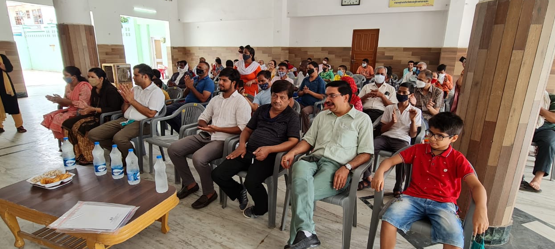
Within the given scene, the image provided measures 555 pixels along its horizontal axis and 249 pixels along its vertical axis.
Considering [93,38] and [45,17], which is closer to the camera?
[93,38]

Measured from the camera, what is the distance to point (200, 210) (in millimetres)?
2482

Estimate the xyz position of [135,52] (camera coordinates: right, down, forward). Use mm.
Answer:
(-7778, -3924, 15181)

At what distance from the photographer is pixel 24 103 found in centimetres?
692

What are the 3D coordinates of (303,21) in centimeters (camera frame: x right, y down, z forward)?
(96, -385, 1032)

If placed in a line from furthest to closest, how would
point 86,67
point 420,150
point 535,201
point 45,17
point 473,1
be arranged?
1. point 45,17
2. point 473,1
3. point 86,67
4. point 535,201
5. point 420,150

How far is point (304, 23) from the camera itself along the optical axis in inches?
406

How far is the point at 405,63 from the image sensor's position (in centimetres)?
898

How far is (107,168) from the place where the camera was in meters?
3.31

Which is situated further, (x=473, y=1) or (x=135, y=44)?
(x=135, y=44)

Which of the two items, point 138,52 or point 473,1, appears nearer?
point 473,1

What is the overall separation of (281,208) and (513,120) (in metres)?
1.84

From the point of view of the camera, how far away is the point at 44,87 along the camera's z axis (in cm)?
956

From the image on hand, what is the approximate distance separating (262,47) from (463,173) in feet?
32.8

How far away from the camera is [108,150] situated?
3.36 meters

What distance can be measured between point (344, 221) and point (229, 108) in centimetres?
149

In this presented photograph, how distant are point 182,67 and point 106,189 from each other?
5078 millimetres

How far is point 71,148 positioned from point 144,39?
47.5ft

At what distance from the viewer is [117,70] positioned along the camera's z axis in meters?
8.43

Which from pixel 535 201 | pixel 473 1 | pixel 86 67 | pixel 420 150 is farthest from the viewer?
pixel 473 1

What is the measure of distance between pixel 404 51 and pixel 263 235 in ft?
28.2

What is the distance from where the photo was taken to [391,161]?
1803 mm

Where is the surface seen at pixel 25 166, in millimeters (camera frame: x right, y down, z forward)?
(-3033, 505, 3348)
